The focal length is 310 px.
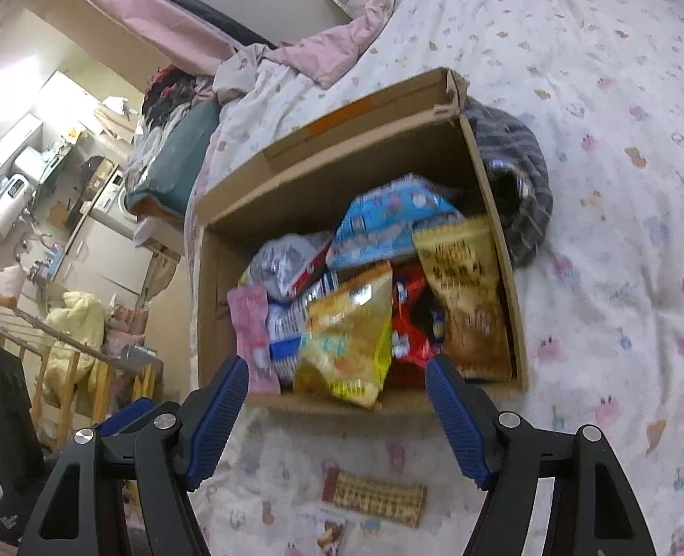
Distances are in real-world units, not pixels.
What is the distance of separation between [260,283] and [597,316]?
30.8 cm

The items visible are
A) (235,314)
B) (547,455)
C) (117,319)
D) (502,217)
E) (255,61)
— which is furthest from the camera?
(117,319)

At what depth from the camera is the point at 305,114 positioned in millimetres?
598

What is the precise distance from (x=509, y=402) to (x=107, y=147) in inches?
131.16

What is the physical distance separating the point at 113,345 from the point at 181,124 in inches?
69.99

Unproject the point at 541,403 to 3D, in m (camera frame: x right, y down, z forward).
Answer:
(0.145, 0.091, 0.175)

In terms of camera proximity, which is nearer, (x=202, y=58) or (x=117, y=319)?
(x=202, y=58)

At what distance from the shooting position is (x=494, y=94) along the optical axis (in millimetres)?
326

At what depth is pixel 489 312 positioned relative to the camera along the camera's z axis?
0.19 metres

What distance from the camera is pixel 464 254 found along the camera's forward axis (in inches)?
7.54

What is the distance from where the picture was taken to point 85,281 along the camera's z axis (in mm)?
1799

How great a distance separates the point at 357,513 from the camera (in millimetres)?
210

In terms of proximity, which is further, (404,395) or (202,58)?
(202,58)

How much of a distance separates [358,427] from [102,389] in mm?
1666

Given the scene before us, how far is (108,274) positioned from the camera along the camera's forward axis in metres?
2.02

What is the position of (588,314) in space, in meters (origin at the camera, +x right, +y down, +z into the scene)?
(0.194, 0.029, 0.183)

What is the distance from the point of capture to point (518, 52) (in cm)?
32.1

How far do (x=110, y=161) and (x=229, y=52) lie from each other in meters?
2.35

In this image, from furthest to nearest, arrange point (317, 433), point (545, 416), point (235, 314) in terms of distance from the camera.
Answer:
1. point (235, 314)
2. point (317, 433)
3. point (545, 416)

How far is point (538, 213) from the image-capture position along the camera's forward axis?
0.21 metres

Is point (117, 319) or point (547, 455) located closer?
point (547, 455)

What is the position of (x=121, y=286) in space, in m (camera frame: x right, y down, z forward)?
(-1.841, 0.072, 2.095)

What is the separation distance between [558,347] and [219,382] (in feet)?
0.76
